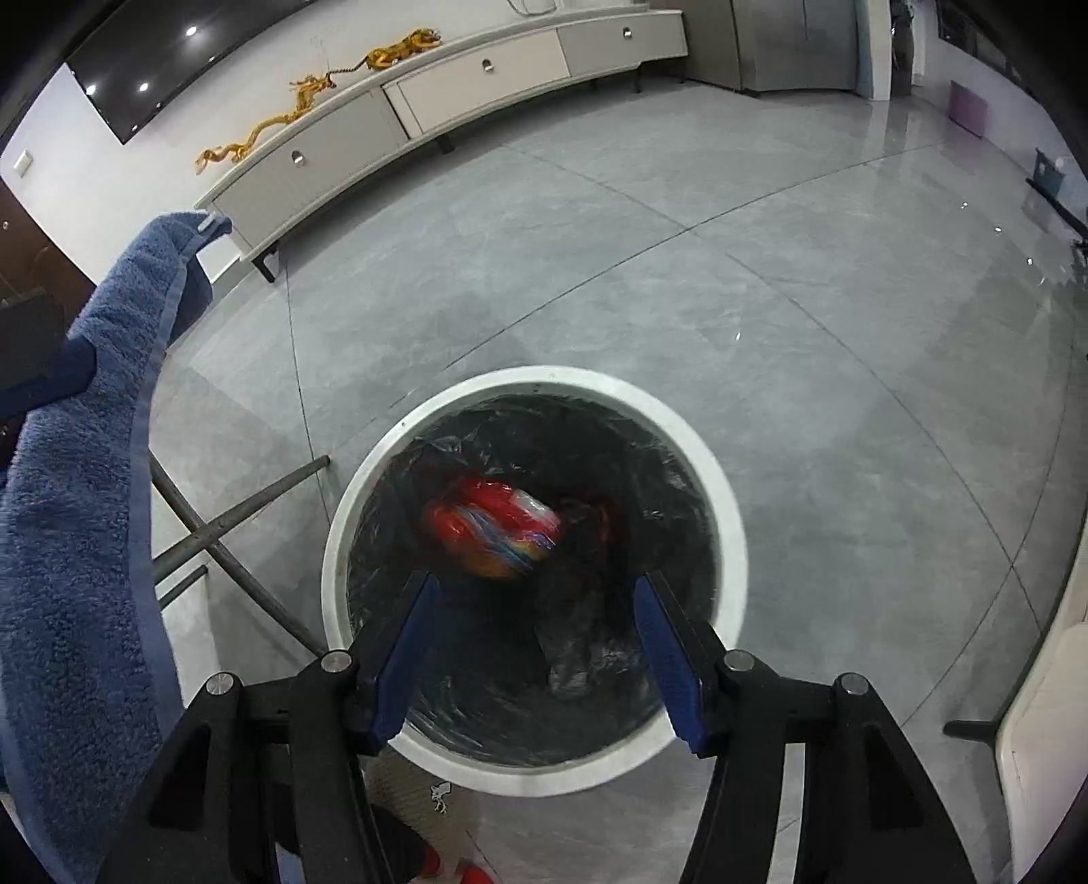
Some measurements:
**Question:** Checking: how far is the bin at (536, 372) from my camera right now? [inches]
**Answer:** 10.4 inches.

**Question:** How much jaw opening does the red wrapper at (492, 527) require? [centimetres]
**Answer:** 7.4 centimetres.

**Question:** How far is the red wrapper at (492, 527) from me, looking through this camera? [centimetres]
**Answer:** 30.6 centimetres.

